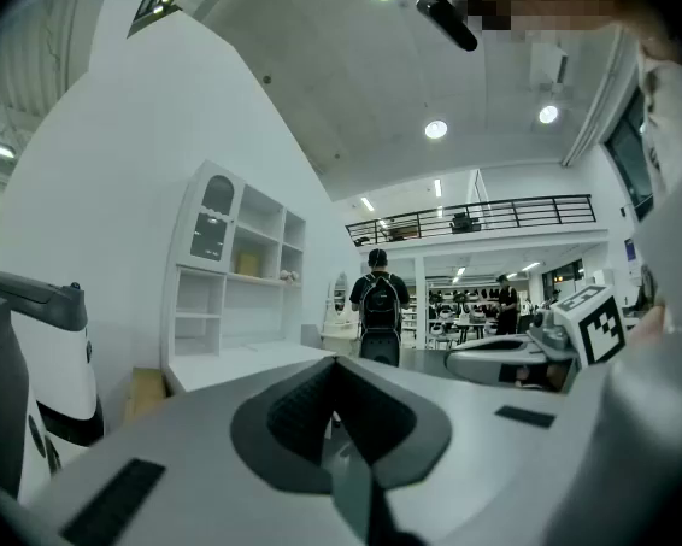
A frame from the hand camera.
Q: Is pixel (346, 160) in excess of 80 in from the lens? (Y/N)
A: Y
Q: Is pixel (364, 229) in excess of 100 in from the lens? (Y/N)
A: Y
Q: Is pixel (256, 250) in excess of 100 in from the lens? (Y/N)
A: N
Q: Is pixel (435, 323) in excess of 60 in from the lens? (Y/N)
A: Y
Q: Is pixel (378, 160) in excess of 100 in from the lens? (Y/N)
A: Y
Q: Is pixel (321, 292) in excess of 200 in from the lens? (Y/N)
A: N
